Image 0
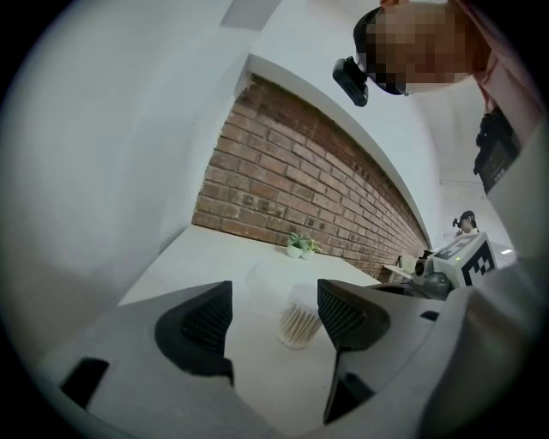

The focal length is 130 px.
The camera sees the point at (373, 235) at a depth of 86.9 centimetres.
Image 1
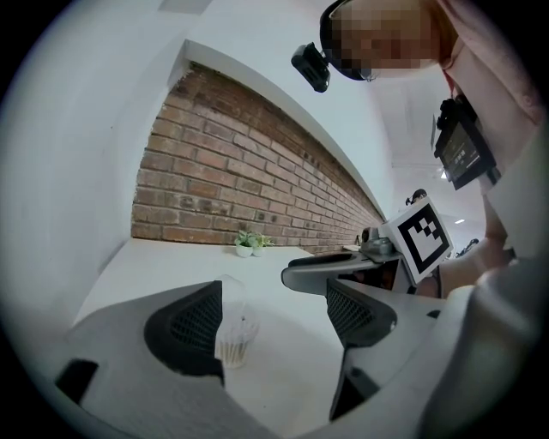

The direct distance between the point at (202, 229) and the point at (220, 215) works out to 8.8 centimetres.
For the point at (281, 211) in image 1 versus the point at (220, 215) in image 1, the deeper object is the point at (281, 211) in image 1.
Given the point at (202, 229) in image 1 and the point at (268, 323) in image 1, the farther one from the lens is the point at (202, 229) in image 1.
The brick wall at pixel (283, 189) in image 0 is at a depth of 54.5 centimetres.
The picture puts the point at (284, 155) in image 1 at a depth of 63.1 centimetres.
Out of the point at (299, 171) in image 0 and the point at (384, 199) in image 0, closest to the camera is the point at (299, 171) in image 0.
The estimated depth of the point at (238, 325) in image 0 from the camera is 14.5 centimetres.
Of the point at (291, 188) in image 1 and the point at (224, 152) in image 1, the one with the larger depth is the point at (291, 188) in image 1.
